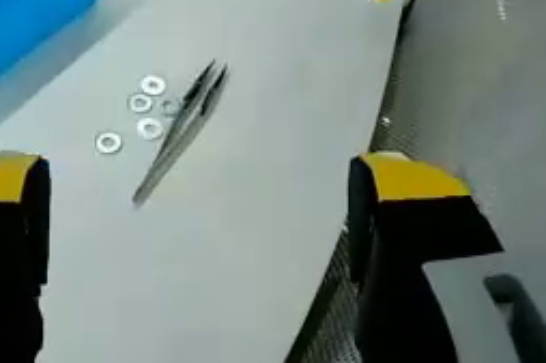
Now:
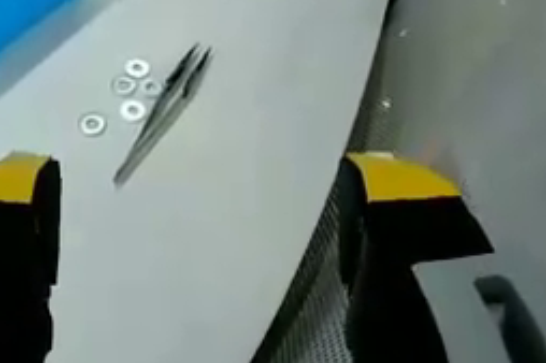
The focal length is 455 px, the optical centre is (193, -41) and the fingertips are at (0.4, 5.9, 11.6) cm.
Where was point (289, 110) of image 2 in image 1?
[304, 127]
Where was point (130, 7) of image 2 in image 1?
[140, 23]
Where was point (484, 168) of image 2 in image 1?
[502, 185]
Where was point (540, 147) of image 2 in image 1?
out of view
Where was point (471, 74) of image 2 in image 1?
[483, 93]
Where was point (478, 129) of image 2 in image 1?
[494, 148]
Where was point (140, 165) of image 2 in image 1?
[158, 184]
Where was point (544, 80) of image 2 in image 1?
out of view
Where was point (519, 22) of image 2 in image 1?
[531, 39]
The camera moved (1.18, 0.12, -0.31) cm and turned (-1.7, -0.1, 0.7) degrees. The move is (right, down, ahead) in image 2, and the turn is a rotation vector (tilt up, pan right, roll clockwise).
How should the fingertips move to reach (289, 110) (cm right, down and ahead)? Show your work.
Match in image 1: (304, 127)
Lens distortion: too large to triangulate
Depth ≈ 27.8 cm
Right of the camera ≈ 6.2 cm
Down from the camera ≈ 9.8 cm
Offset = (right, down, depth) − fingertips = (6.2, 9.8, 27.8) − (0.4, 5.9, 11.6) = (5.8, 3.9, 16.2) cm
If I closed now, would that point be between the fingertips? no
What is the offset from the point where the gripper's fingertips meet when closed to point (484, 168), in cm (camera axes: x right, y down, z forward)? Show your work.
Match in image 1: (502, 185)
Lens distortion: too large to triangulate
Depth ≈ 20.8 cm
Right of the camera ≈ 17.3 cm
Down from the camera ≈ 12.4 cm
Offset = (right, down, depth) − fingertips = (17.3, 12.4, 20.8) − (0.4, 5.9, 11.6) = (16.9, 6.5, 9.2) cm
If I closed now, would that point be between the fingertips? no
